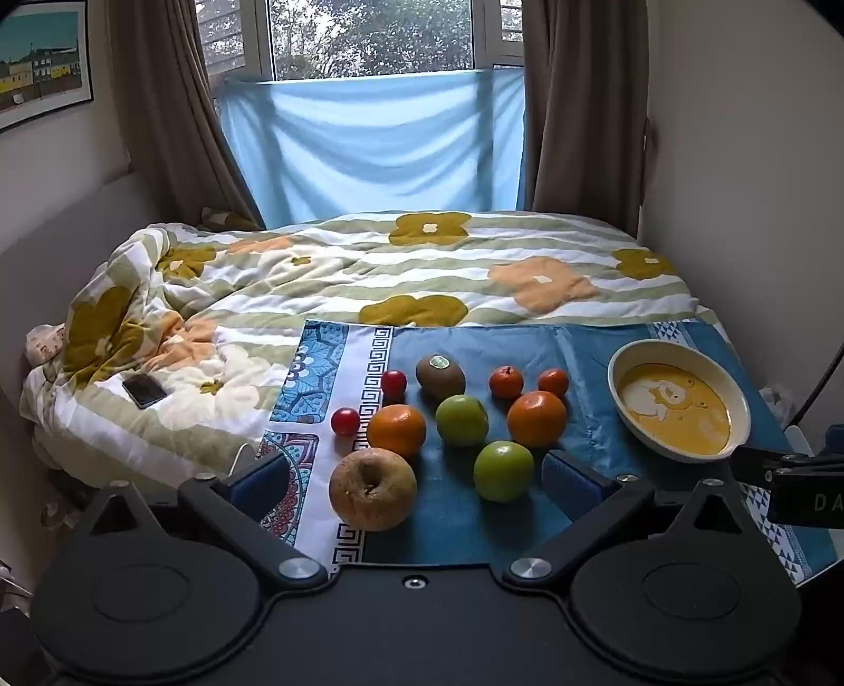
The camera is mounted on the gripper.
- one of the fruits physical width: 0.052 m
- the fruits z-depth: 0.385 m
